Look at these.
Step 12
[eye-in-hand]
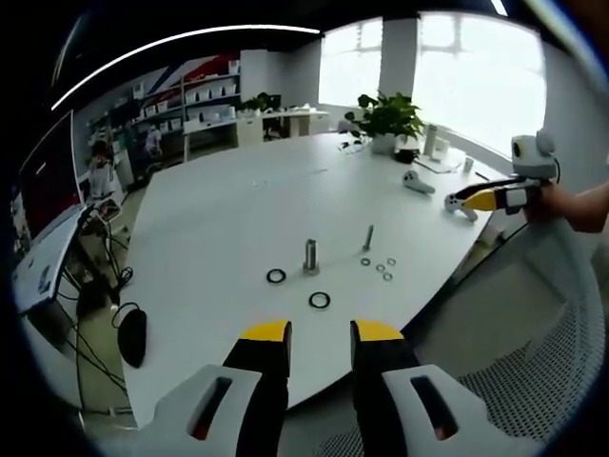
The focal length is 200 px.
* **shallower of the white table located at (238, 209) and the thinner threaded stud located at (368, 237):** The thinner threaded stud.
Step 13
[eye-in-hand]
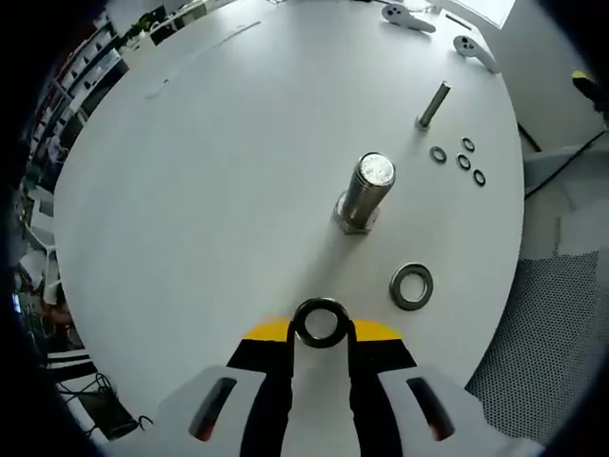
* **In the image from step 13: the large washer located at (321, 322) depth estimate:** 133mm.
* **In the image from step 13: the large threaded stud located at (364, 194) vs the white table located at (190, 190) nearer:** The large threaded stud.
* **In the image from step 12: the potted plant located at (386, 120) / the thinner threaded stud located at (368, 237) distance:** 803mm.
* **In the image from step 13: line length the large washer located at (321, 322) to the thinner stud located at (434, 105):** 207mm.
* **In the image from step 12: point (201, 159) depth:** 935mm.
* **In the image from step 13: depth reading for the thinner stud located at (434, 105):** 134mm.
